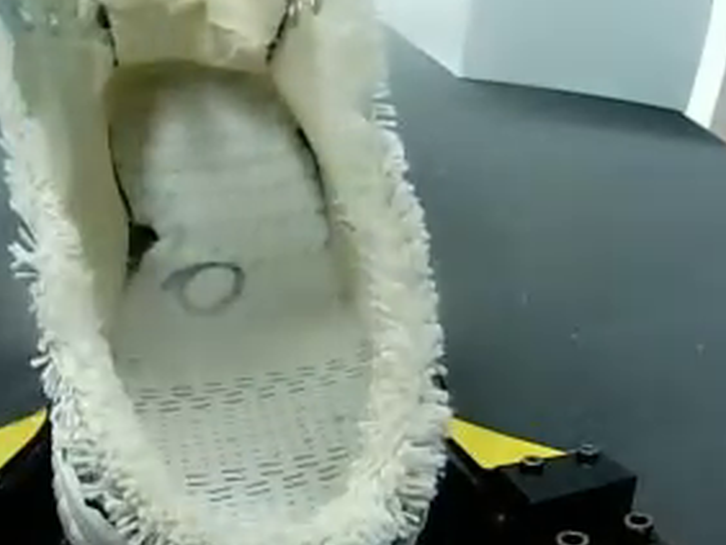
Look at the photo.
Q1. What's the range from the camera to the point at (521,273)?
A1. Approx. 7.9 in.

Q2. What's the range from the camera to the point at (81,487)?
A2. Approx. 2.6 in.

Q3. What's the range from the camera to the point at (595,114)?
A3. Approx. 15.6 in.

Q4. What's the range from the camera to the point at (544,266)?
A4. Approx. 8.1 in.

